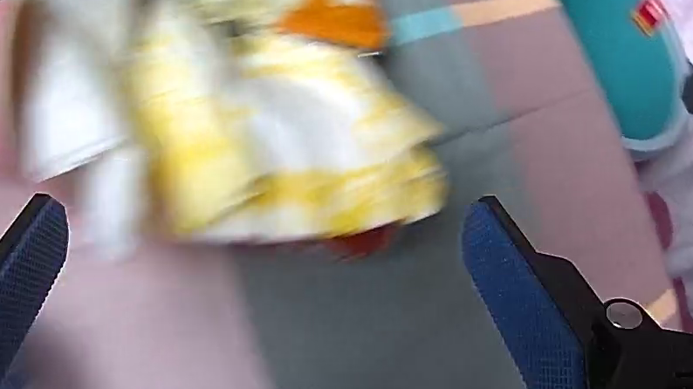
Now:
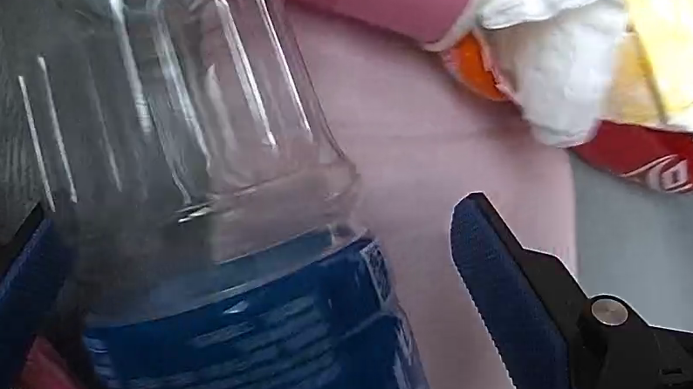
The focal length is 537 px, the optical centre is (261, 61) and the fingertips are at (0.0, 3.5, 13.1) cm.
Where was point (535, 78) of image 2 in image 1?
[89, 217]
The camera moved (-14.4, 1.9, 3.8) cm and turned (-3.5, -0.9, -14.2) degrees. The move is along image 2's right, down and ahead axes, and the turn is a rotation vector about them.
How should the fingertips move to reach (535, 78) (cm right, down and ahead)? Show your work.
Match in image 1: (89, 217)
Lens distortion: too large to triangulate
Depth ~ 13.6 cm
Right of the camera ~ 7.7 cm
Down from the camera ~ 0.5 cm
From the fingertips = (right, down, depth) - fingertips = (7.7, 0.5, 13.6) - (0.0, 3.5, 13.1) = (7.7, -3.0, 0.5) cm
Is that point where the fingertips would close? no
